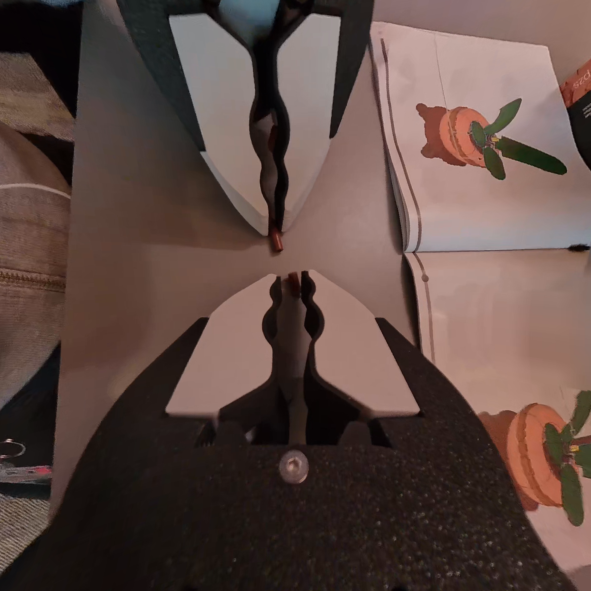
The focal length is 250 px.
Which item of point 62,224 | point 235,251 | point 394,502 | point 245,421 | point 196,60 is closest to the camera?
point 394,502

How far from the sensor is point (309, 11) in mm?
94

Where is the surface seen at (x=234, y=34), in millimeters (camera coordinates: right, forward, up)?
(-22, 90, 95)

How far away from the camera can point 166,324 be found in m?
0.14

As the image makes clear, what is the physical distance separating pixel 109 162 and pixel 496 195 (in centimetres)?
26.4

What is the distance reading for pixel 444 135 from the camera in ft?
0.63

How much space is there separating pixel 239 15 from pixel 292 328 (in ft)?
0.47

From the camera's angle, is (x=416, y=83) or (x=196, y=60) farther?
(x=416, y=83)

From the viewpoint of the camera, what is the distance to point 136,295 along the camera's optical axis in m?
0.14

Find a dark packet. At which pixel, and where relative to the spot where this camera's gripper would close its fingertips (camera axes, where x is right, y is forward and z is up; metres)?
(579, 96), offset (0.241, 0.066, 0.158)

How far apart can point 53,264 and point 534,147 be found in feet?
1.27

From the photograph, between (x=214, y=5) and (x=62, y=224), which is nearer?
(x=214, y=5)

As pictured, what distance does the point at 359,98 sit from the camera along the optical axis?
0.19m

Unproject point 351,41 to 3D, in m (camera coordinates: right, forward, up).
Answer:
(0.023, 0.102, 0.105)

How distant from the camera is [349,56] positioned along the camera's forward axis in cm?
10.5

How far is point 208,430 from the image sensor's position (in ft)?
0.20

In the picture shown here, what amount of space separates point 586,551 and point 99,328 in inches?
12.26

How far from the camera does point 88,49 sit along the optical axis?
0.16 metres
